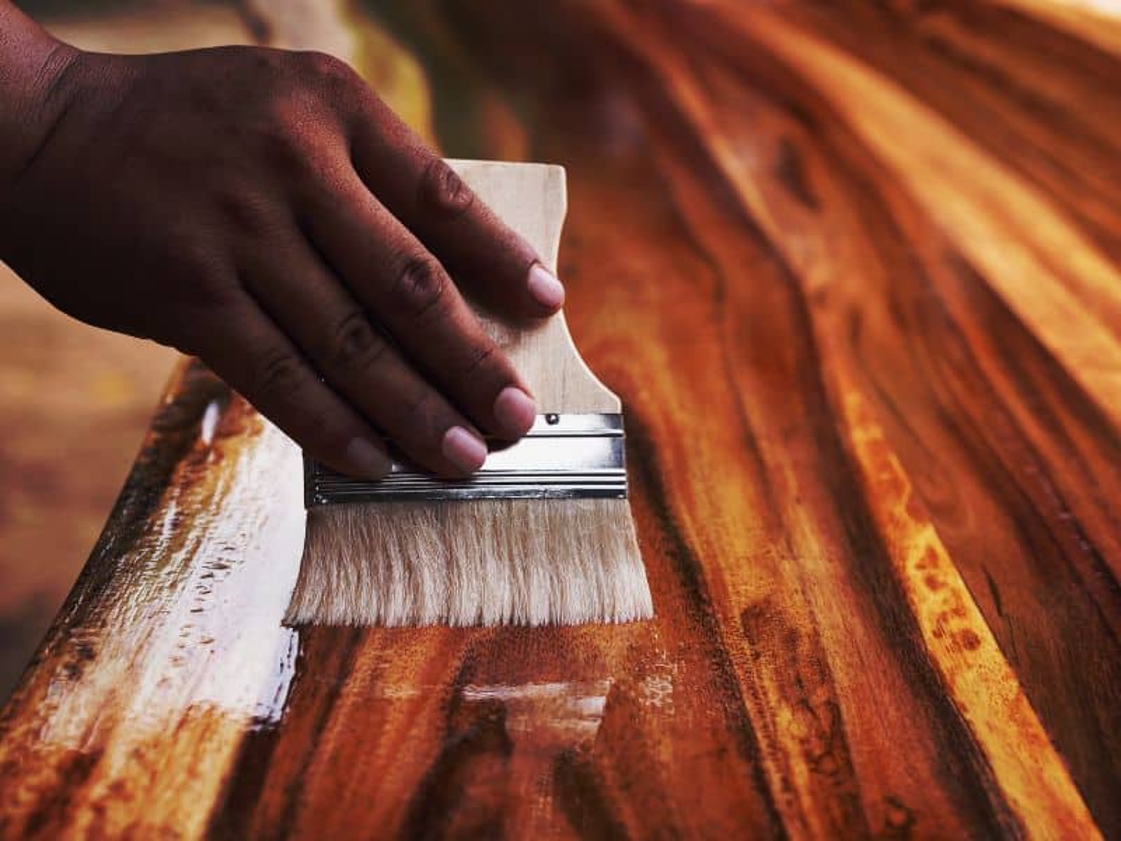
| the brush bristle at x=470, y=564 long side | 8.7 centimetres |
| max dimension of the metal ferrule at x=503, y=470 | 8.4 centimetres |
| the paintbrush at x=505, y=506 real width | 9.0 centimetres |
